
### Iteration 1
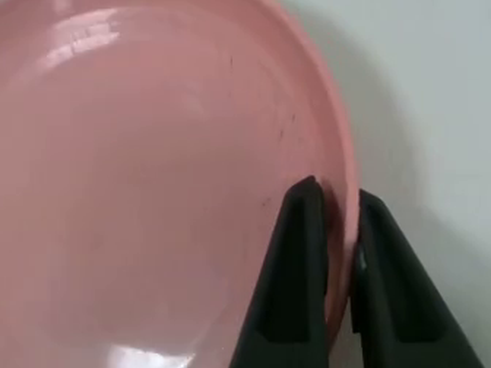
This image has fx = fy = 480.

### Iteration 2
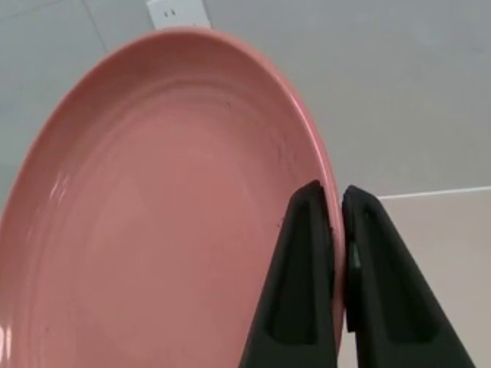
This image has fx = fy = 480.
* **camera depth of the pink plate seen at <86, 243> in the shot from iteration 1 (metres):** 0.157
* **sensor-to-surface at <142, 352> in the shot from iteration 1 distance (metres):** 0.141
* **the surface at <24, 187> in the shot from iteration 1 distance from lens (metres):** 0.170
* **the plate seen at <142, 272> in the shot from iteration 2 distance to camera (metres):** 0.175
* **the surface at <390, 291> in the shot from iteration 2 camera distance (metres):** 0.086
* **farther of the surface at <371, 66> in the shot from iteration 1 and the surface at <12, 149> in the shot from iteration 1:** surface at <12, 149> in the shot from iteration 1
